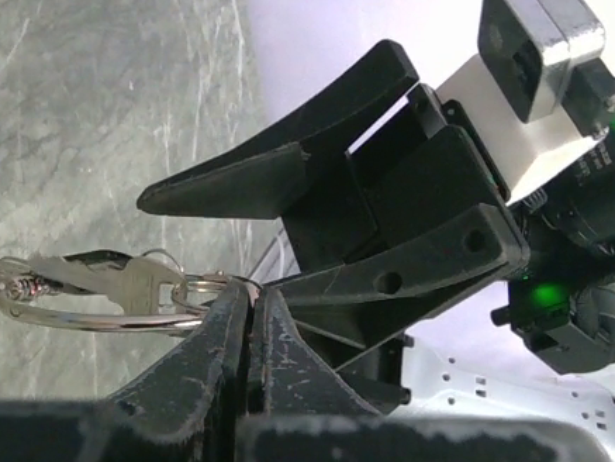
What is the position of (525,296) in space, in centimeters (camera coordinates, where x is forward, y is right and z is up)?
(33.1, 11.7, -3.5)

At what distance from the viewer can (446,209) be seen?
0.236 m

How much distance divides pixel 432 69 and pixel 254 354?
0.610m

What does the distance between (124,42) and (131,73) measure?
0.068ft

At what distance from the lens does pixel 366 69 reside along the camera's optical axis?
0.245 m

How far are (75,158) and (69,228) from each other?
1.66 inches

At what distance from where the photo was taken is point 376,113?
0.823 feet

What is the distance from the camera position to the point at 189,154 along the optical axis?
49.1 centimetres

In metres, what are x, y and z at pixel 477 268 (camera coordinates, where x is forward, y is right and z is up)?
(0.207, 0.057, -0.013)

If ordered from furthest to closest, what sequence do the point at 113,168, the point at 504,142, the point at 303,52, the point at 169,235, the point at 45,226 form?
the point at 303,52, the point at 169,235, the point at 113,168, the point at 45,226, the point at 504,142

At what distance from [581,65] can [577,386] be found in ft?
1.231

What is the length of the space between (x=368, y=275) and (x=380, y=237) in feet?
0.135

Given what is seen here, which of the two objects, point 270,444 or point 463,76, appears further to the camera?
point 463,76

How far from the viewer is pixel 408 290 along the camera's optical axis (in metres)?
0.216

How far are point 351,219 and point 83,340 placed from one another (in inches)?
7.30

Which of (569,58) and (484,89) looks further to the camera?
(484,89)

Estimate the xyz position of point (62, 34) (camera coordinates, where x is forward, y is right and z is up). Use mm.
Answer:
(344, -142, 114)

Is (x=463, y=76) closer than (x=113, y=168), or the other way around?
(x=463, y=76)

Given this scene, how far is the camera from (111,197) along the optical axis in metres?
0.384

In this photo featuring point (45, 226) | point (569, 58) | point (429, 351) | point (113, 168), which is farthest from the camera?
point (429, 351)

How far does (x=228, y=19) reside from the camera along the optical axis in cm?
58.1

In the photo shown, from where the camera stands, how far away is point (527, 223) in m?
0.302

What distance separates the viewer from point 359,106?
0.244 m
